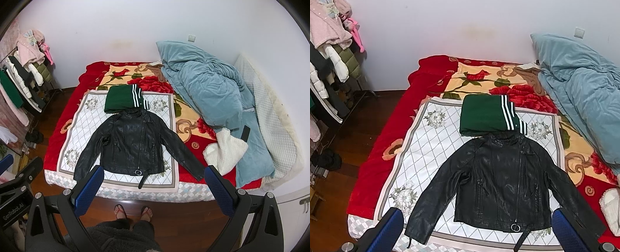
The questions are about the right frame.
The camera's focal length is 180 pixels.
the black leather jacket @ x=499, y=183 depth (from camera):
78.0 centimetres
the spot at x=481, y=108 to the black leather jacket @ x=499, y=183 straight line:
44.5 centimetres
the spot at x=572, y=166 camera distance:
82.1 centimetres
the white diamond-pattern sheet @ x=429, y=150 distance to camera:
94.6 centimetres
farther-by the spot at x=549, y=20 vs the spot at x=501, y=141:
21.7 centimetres
